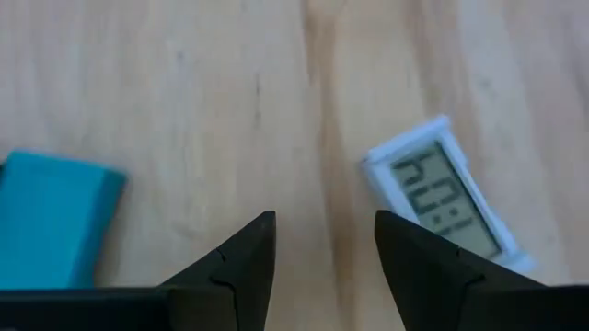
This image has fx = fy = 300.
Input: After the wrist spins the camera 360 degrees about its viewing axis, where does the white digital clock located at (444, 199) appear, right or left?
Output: right
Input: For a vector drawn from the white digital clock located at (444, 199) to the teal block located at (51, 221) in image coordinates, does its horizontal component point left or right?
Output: left
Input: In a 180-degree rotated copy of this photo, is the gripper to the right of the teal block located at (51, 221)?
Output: no
